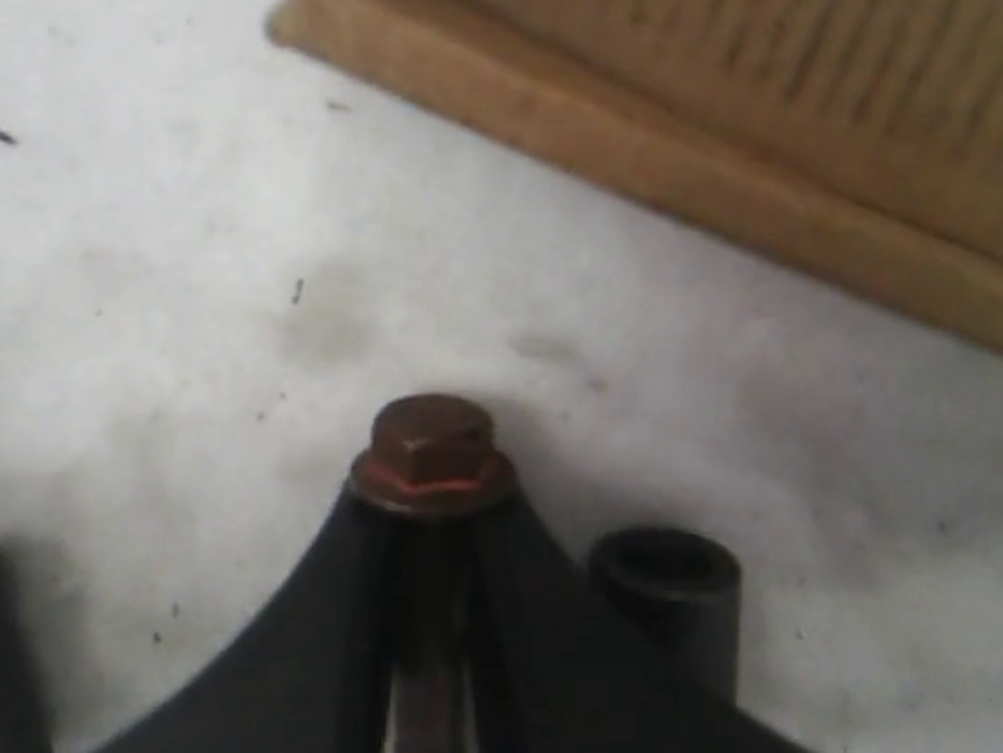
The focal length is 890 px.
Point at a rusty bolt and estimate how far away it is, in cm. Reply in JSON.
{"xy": [433, 465], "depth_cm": 10.5}
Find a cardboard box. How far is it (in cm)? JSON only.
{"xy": [777, 66], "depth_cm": 10.7}
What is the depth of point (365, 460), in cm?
11.1
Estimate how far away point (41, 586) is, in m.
0.127
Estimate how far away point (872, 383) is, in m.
0.115
